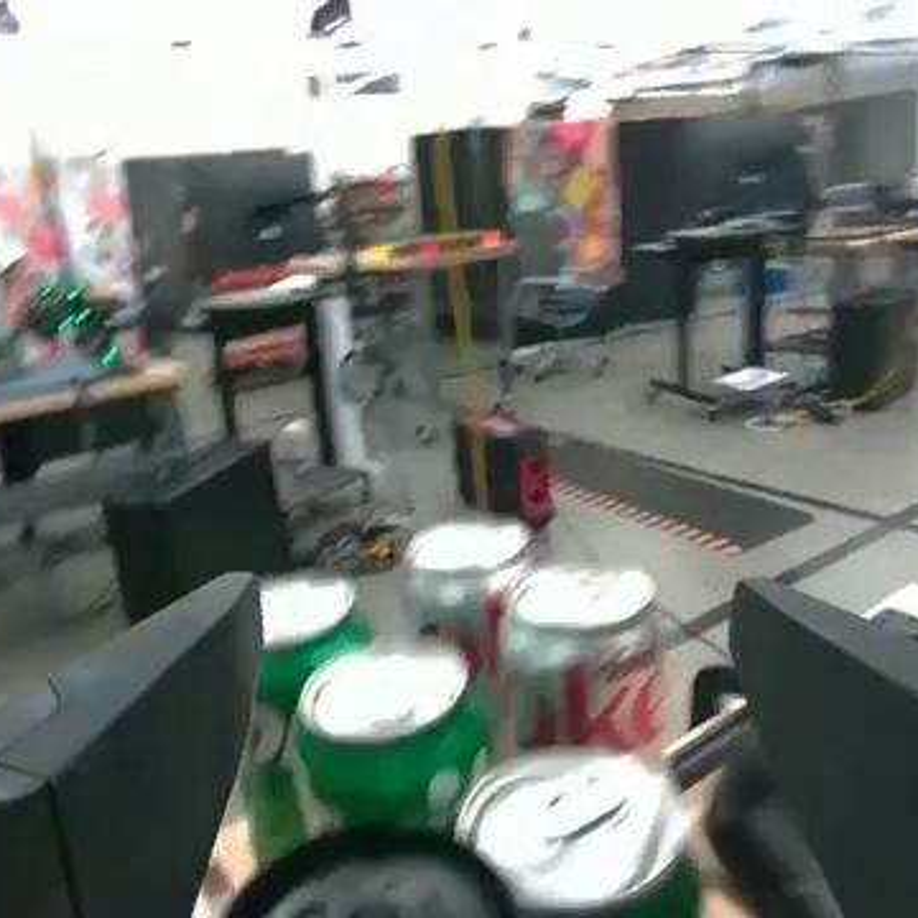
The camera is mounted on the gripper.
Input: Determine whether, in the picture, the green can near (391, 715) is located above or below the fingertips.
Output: In the picture, the green can near (391, 715) is below the fingertips.
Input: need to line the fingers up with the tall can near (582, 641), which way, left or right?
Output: Right, I think.
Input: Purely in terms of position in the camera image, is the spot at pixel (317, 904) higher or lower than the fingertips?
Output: In the camera image, the spot at pixel (317, 904) appears lower than the fingertips.
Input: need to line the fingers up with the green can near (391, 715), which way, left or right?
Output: Left, I think.
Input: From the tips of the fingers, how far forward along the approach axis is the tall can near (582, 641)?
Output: Still 0.162 m.
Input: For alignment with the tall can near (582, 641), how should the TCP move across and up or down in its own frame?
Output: You'd move 0.047 m right and 0.105 m down.
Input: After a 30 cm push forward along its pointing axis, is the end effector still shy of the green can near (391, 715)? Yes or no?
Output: No
